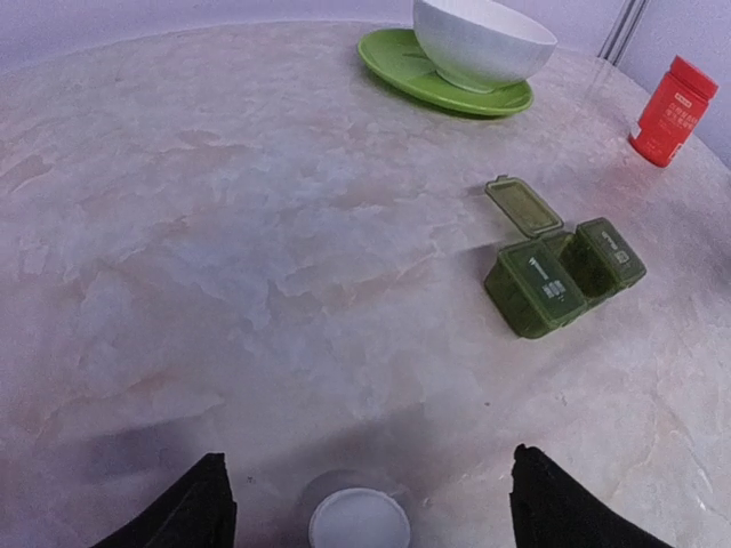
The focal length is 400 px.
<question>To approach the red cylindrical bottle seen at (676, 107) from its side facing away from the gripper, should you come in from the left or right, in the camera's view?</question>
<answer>Right.</answer>
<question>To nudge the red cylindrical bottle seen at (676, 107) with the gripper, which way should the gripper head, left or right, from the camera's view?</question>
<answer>Right.</answer>
